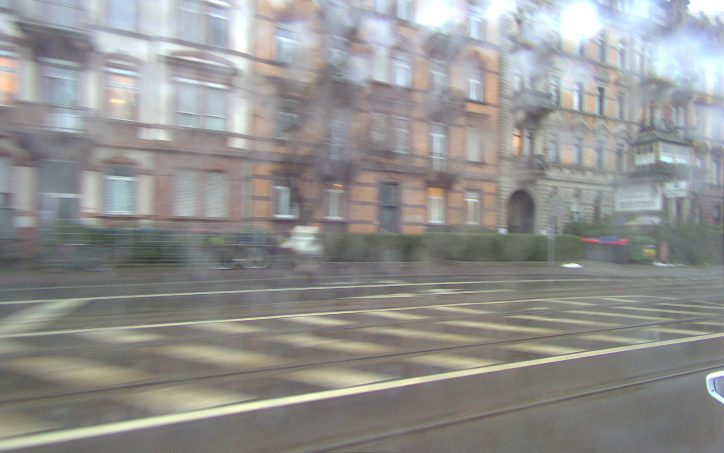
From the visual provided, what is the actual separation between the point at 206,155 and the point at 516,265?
14.7m

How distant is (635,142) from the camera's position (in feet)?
89.6

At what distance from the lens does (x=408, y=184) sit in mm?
20801

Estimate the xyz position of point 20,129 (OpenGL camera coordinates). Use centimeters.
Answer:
(-1252, 347, -1349)

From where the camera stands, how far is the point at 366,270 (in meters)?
11.9

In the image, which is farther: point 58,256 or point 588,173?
point 588,173

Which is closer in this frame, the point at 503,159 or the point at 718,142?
the point at 503,159

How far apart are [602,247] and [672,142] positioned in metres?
12.8

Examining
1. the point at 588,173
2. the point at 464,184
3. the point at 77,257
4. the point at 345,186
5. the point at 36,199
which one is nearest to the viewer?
the point at 77,257

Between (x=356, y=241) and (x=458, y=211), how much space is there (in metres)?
10.0

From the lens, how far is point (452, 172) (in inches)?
839

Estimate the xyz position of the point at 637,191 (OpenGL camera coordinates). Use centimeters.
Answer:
(1569, 210, -2135)

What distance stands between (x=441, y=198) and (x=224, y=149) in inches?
478

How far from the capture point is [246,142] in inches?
684

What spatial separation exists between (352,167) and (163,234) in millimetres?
8134

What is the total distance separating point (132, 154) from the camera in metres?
15.6

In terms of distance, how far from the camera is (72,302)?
36.2ft

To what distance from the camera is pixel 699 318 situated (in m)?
6.75

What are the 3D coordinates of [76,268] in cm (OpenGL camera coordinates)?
(-845, -112, -1088)

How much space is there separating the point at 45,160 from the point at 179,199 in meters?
4.98

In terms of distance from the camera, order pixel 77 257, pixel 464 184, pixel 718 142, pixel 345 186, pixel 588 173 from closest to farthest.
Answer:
1. pixel 77 257
2. pixel 345 186
3. pixel 464 184
4. pixel 588 173
5. pixel 718 142

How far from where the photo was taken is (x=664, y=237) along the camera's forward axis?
1991 cm

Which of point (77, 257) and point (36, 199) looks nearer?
point (77, 257)
